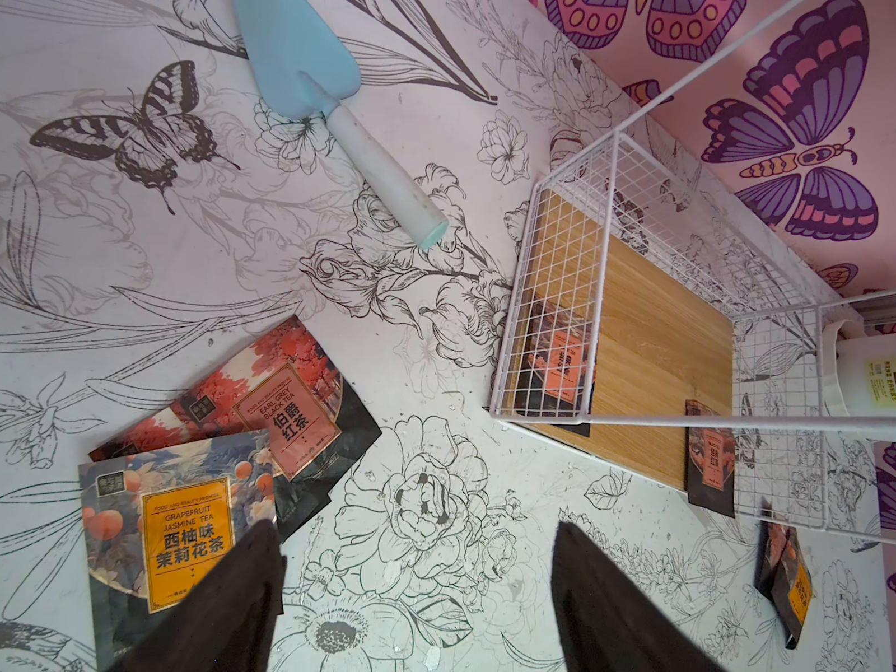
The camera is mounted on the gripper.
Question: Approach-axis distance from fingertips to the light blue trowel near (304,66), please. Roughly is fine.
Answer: about 24 cm

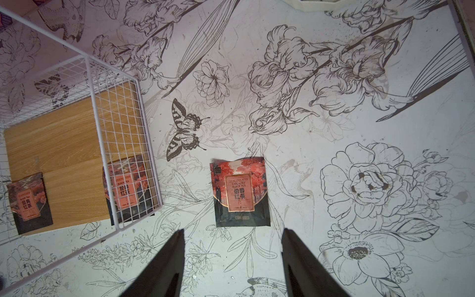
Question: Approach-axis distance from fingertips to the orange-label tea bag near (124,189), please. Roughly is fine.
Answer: about 14 cm

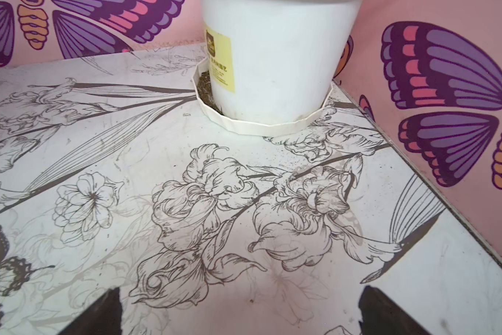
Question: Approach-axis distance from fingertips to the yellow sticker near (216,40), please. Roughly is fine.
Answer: about 17 cm

